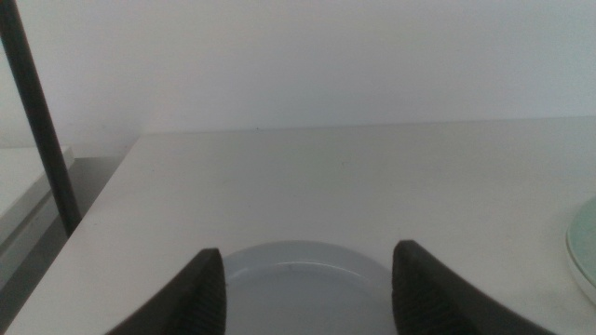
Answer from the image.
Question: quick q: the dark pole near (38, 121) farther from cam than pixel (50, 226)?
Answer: no

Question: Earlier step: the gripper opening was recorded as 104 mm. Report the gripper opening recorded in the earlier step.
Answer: 104 mm

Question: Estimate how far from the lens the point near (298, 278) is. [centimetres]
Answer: The depth of the point near (298, 278) is 35.8 cm.

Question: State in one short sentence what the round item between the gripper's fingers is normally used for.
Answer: It is normally used for holding or serving food.

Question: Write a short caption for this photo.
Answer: Robot gripper over a grey plate

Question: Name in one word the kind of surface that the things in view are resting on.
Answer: Table

